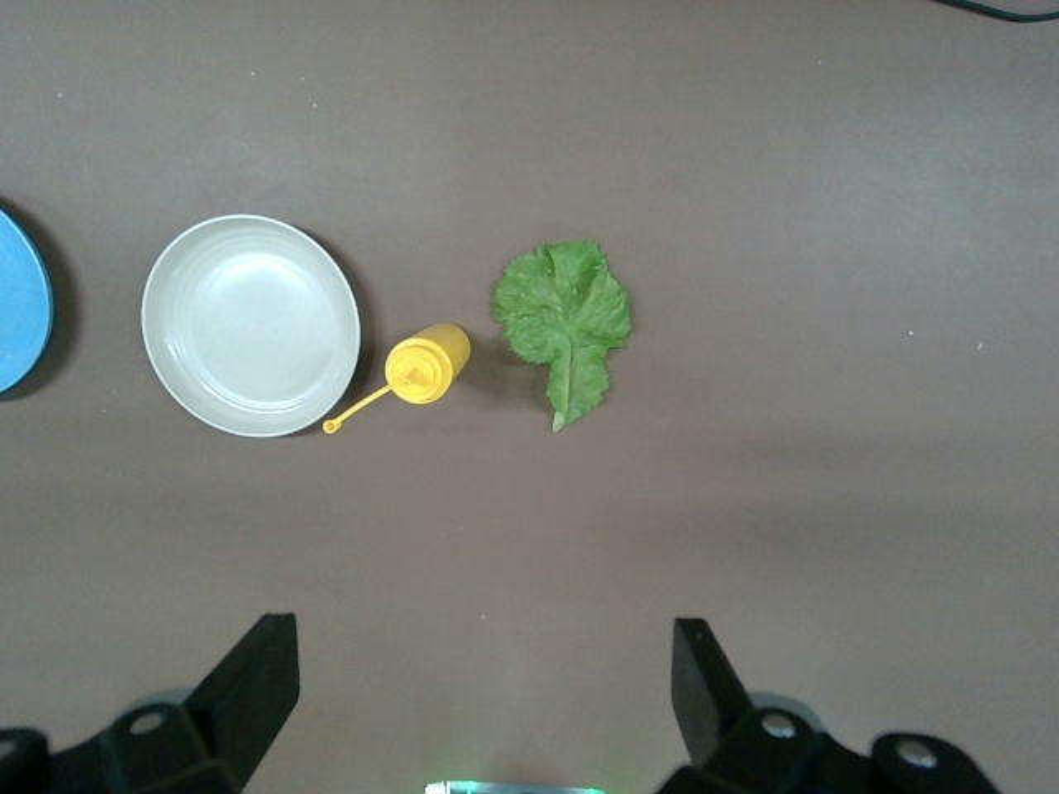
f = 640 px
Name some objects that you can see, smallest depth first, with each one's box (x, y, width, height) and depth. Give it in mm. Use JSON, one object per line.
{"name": "yellow squeeze bottle", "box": [323, 323, 147, 110], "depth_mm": 438}
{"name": "green lettuce leaf", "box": [493, 240, 137, 192], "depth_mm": 565}
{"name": "blue plate", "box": [0, 212, 53, 180], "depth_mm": 577}
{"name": "white plate", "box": [141, 215, 220, 222], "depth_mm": 584}

